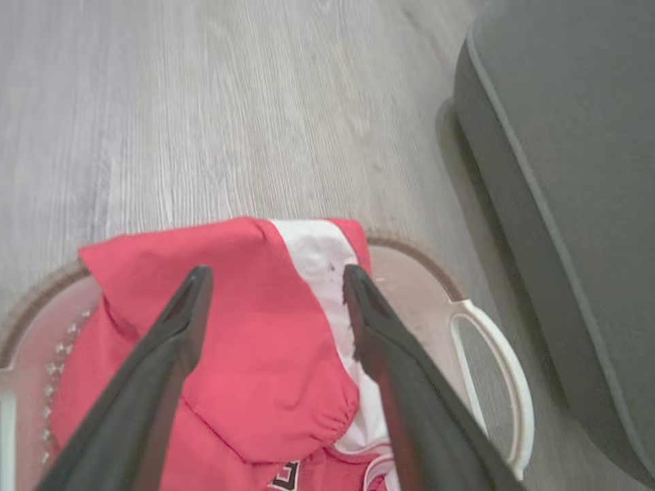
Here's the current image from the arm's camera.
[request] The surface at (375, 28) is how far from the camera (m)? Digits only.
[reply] 0.569
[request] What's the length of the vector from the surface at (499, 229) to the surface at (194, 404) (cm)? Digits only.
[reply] 46.1
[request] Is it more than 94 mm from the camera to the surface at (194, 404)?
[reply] yes
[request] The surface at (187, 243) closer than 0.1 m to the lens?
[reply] no
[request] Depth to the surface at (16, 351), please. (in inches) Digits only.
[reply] 6.1
